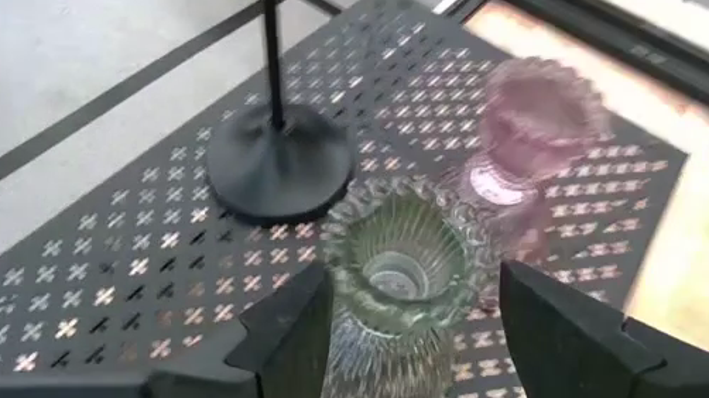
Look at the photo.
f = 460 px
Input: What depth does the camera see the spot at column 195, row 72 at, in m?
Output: Somewhere near 1.594 m.
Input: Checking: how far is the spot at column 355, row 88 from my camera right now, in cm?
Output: I'd say 25.2 cm.
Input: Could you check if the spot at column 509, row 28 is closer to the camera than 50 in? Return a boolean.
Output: True
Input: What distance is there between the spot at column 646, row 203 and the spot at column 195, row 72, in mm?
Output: Around 1594 mm, point to point.
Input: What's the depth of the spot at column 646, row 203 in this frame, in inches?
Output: It's 8.9 in away.
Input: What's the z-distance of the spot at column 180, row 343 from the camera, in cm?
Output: Roughly 17.4 cm from the viewpoint.
